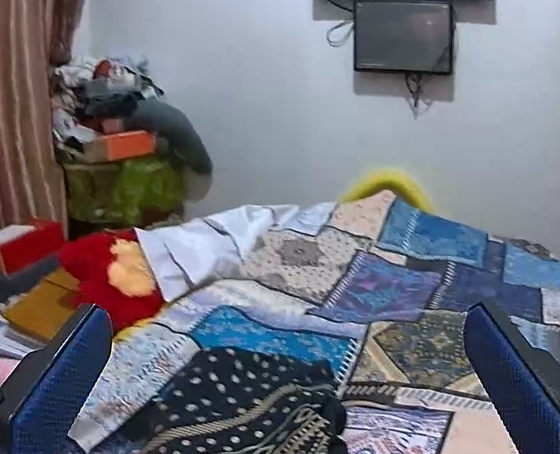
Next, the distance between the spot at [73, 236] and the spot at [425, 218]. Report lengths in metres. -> about 1.64 m
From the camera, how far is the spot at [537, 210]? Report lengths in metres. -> about 1.53 m
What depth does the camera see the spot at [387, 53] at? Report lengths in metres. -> about 1.50 m
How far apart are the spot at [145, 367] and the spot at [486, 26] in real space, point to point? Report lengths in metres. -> about 1.64 m
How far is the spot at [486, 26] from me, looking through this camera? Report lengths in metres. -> about 1.38 m
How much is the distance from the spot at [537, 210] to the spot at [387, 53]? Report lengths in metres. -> about 0.92 m
